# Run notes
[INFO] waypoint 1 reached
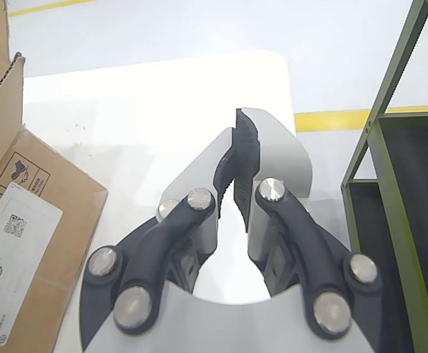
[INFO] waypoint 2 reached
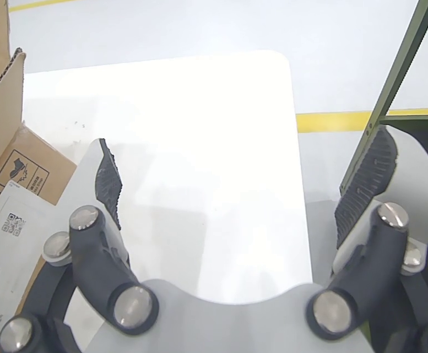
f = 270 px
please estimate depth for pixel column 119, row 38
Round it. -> 166 cm.
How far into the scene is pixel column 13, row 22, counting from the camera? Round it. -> 209 cm.
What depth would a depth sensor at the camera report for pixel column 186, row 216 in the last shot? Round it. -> 35 cm.
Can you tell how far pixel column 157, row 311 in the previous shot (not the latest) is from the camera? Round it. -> 7 cm.
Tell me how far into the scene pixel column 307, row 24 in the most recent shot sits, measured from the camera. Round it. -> 138 cm.
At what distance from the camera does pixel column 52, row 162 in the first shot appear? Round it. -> 30 cm.
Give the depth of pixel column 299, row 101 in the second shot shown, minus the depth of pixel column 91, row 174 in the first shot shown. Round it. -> 72 cm.
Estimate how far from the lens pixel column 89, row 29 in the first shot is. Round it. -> 182 cm.
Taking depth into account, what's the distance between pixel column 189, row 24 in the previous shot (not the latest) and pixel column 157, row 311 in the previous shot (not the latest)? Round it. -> 185 cm.
